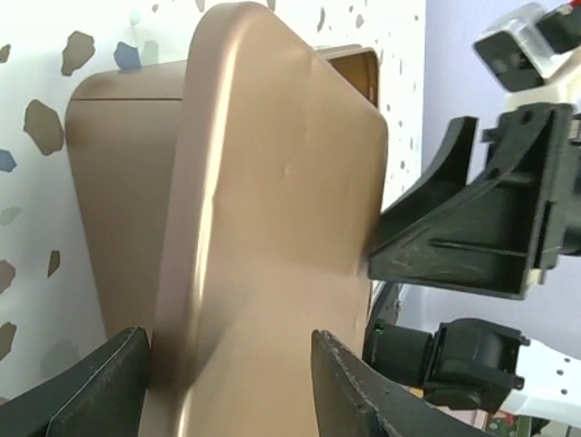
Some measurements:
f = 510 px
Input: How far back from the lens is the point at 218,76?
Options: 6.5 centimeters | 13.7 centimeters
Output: 13.7 centimeters
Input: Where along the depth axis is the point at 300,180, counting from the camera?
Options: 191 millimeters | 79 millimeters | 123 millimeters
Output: 191 millimeters
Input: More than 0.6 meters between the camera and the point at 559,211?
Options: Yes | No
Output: No
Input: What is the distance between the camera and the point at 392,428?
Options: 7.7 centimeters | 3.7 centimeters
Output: 7.7 centimeters
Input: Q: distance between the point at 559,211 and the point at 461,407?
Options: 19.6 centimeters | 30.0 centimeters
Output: 30.0 centimeters
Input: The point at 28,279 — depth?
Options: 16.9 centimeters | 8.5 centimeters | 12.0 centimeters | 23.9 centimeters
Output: 16.9 centimeters
